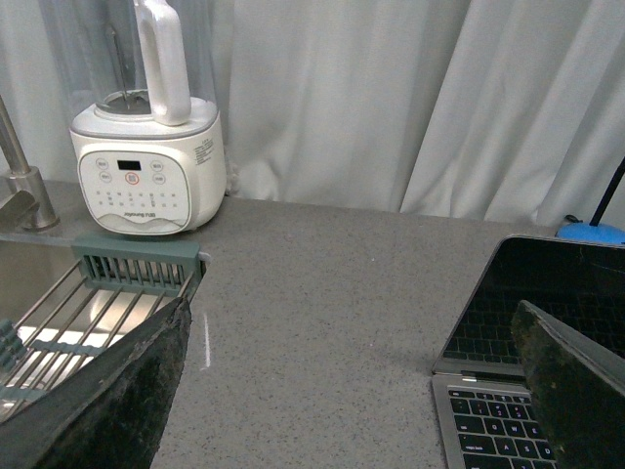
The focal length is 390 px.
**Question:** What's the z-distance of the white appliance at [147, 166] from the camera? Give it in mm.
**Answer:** roughly 522 millimeters

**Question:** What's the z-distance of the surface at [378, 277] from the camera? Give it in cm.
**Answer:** roughly 56.2 centimeters

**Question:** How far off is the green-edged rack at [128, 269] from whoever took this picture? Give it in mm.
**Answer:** roughly 602 millimeters

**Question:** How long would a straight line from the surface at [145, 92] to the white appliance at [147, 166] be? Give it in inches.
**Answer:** roughly 5.5 inches

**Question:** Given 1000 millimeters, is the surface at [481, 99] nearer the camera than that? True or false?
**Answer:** true

